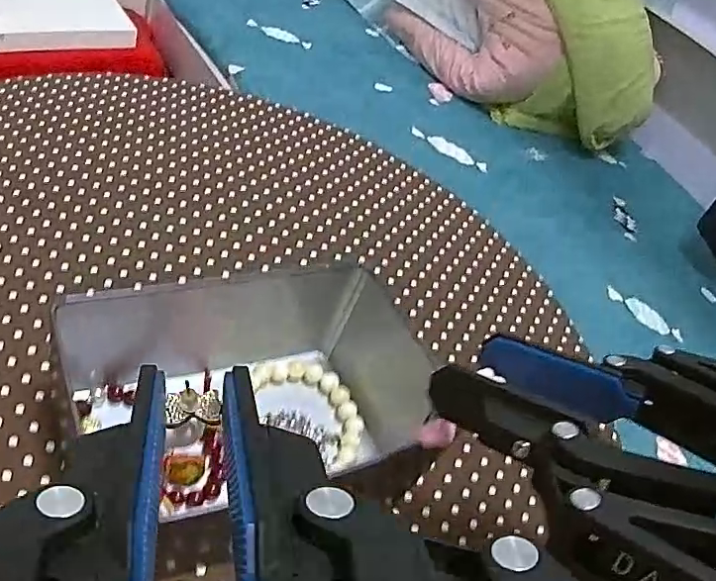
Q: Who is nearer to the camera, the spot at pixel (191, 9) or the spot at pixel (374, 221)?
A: spot at pixel (374, 221)
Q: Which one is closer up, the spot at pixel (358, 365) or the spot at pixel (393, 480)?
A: spot at pixel (393, 480)
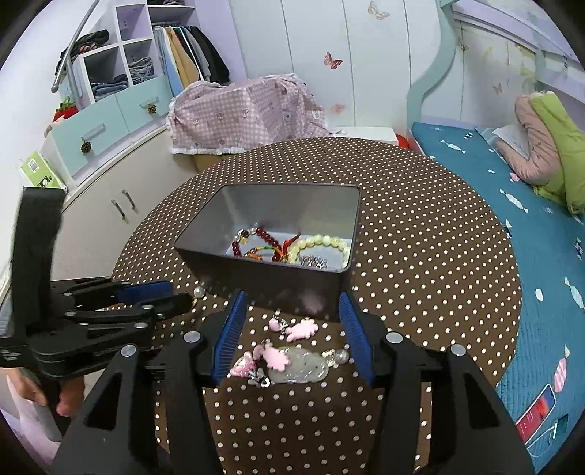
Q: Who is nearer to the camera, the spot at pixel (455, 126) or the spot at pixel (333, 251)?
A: spot at pixel (333, 251)
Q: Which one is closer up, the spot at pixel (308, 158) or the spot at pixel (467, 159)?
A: spot at pixel (308, 158)
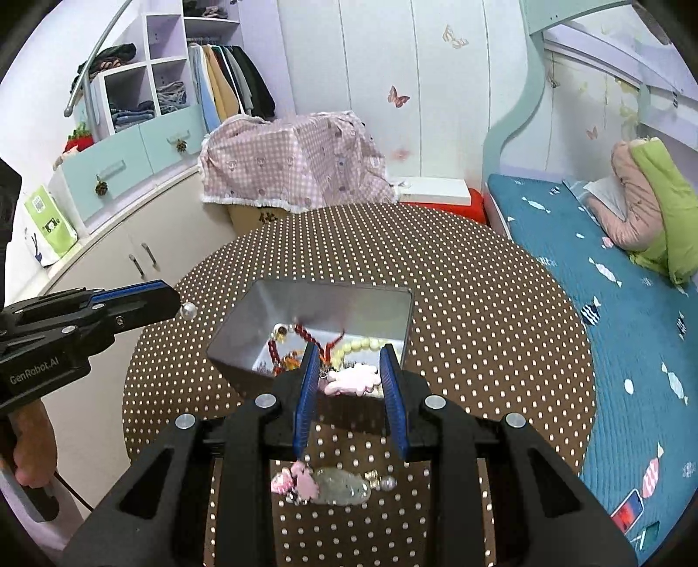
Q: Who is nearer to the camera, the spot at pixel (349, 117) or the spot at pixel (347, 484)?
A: spot at pixel (347, 484)
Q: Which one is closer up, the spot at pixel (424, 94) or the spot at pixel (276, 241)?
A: spot at pixel (276, 241)
